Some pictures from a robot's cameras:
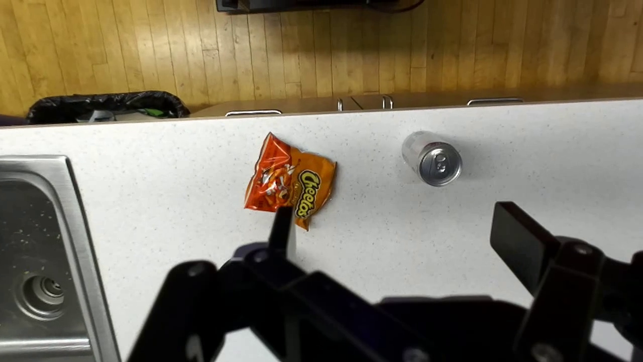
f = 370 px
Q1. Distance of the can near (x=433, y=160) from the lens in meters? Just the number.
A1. 0.458

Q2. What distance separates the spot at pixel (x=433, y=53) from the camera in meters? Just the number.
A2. 1.360

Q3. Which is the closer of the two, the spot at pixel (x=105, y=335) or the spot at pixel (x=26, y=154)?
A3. spot at pixel (x=26, y=154)

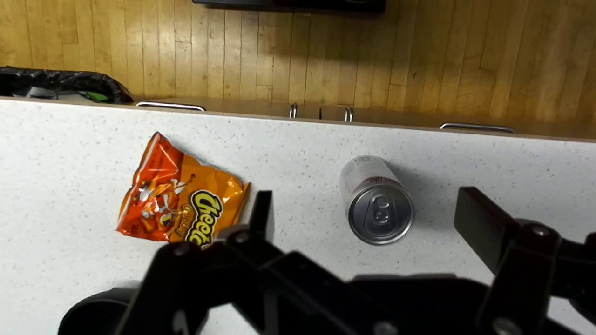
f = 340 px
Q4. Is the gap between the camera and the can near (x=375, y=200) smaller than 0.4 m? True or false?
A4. True

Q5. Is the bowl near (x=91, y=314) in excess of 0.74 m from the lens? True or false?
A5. False

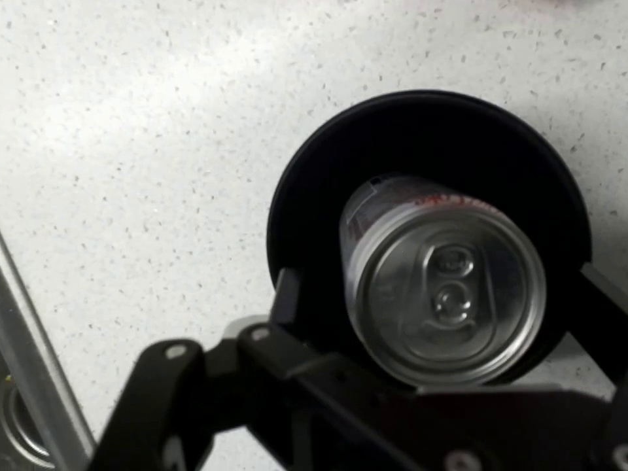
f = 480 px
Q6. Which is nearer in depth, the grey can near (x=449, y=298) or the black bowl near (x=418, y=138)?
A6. grey can

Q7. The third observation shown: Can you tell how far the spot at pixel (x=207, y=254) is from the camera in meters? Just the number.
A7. 0.269

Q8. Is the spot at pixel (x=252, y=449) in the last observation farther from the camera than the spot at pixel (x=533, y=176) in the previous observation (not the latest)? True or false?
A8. False

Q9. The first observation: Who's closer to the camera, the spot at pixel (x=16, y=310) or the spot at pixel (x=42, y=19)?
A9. spot at pixel (x=16, y=310)

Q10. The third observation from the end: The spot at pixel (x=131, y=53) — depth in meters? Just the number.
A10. 1.362

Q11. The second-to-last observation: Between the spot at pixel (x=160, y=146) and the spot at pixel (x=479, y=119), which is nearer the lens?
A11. spot at pixel (x=160, y=146)

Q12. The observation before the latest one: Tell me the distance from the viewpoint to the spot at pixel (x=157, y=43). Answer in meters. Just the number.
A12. 1.222

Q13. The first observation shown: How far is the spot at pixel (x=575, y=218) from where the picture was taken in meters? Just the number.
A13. 0.593

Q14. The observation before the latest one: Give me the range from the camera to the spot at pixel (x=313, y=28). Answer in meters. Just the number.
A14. 1.179

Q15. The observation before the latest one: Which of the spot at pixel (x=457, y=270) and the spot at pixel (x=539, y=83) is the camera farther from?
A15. spot at pixel (x=539, y=83)

